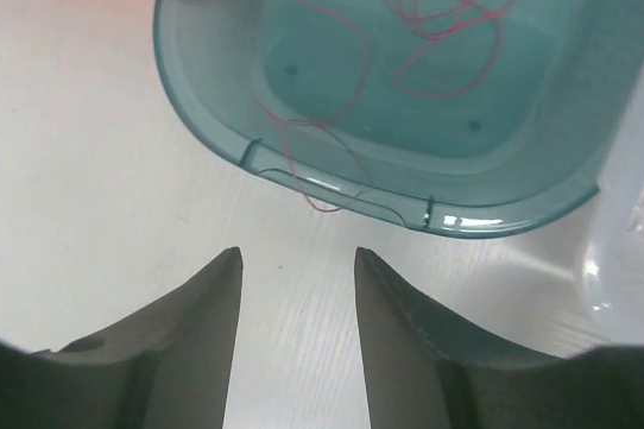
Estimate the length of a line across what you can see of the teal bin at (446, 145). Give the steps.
True size ≈ 23.0 cm
Opposite edges: (163, 80), (637, 80)
Apparent size = 637 - 163 = 474 px
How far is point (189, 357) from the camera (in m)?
0.09
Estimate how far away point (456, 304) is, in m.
0.32
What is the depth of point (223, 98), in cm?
27.0
